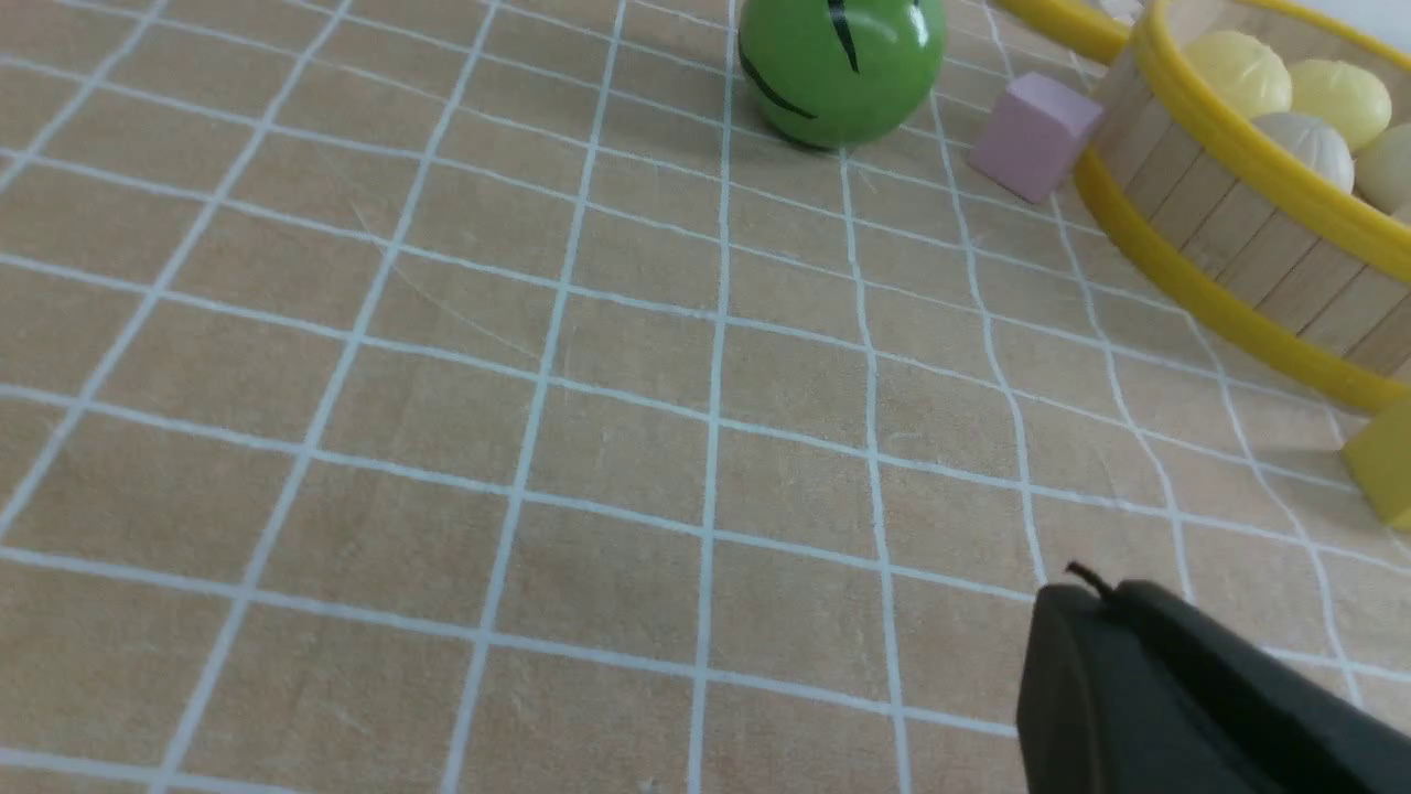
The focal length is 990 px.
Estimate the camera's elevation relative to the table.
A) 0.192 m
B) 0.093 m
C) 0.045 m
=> A
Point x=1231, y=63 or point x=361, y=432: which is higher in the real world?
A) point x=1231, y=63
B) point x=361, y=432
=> A
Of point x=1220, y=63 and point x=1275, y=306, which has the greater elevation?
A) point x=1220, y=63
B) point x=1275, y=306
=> A
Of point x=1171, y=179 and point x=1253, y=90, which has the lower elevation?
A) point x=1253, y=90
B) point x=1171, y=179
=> B
